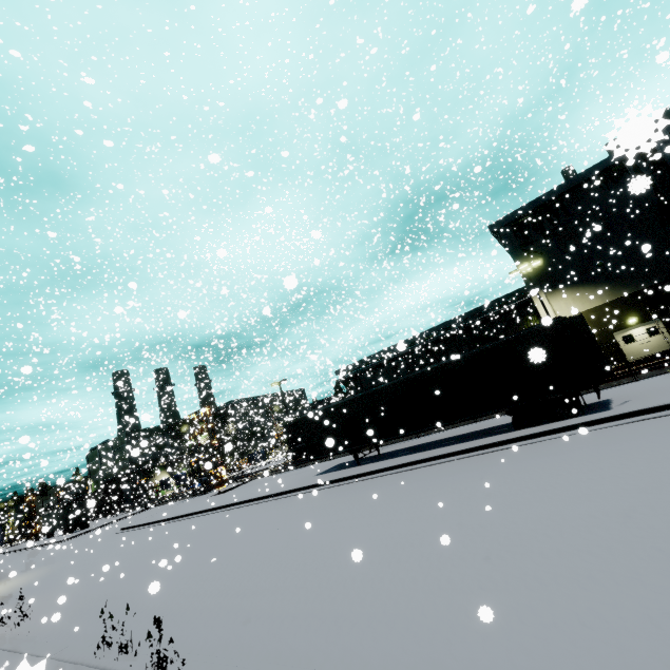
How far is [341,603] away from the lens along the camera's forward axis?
220 inches

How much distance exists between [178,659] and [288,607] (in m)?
1.84

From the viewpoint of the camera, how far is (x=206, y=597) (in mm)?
7794

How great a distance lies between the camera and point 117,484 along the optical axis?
223 ft

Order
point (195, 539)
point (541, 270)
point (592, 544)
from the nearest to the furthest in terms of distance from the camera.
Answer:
point (592, 544) < point (195, 539) < point (541, 270)

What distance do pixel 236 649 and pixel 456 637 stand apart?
11.5 ft

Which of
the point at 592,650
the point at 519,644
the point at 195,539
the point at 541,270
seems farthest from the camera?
the point at 541,270

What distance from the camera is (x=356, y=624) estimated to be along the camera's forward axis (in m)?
4.88

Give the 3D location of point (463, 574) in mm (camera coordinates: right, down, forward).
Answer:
(2002, 3732, 5247)

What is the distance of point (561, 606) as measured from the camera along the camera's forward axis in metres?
3.91

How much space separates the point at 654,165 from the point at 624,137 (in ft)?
121

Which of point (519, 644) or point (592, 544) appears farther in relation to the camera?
point (592, 544)

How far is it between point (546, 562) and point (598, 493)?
2607mm

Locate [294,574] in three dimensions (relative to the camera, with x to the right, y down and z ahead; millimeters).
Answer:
(-880, 5270, 7416)

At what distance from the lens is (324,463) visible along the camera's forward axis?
90.6ft

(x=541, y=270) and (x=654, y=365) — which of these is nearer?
(x=654, y=365)

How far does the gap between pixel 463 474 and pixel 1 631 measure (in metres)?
15.4

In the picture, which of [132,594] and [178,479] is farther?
[178,479]

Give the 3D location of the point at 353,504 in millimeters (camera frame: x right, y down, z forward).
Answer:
(663, 5937, 11765)

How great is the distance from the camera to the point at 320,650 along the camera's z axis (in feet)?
15.0

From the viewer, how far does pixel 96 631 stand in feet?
26.2

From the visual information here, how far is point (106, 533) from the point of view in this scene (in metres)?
31.7

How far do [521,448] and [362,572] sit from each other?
8.00 metres
